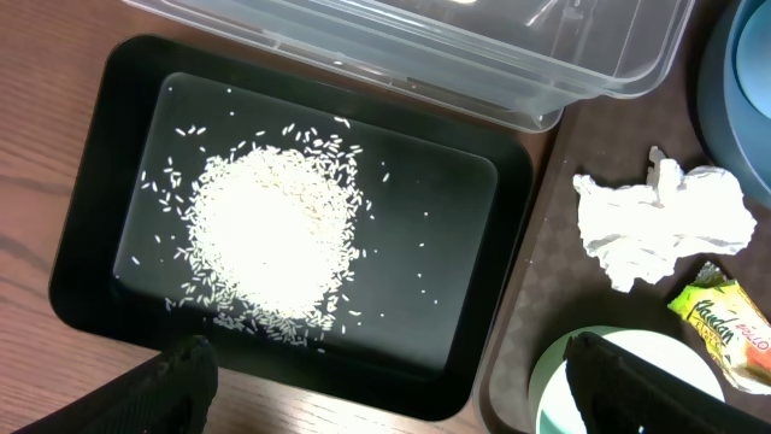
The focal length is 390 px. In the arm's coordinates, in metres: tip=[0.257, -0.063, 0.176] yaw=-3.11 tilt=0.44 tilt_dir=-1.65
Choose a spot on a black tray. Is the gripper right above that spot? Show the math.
Black tray: pixel (458, 217)
Going straight down, the gripper lands at: (374, 261)
Gap right in the image ≈ 0.059 m
Gap up in the image ≈ 0.032 m
Image right, in the arm's axes = (cos(yaw), sin(yaw)) = (cos(-3.11), sin(-3.11)) = (-1.000, -0.032)
Image up, in the arm's axes = (-sin(yaw), cos(yaw)) = (0.032, -1.000)
Move = gap right * image right + gap up * image up = 0.059 * (-1.000, -0.032) + 0.032 * (0.032, -1.000) = (-0.058, -0.034) m
Target = tip + move = (0.257, -0.063) + (-0.058, -0.034) = (0.199, -0.097) m
Length of the move = sqrt((-0.058)^2 + (-0.034)^2) = 0.067 m
Lined up (within 0.02 m)? 0.067 >= 0.02, so no
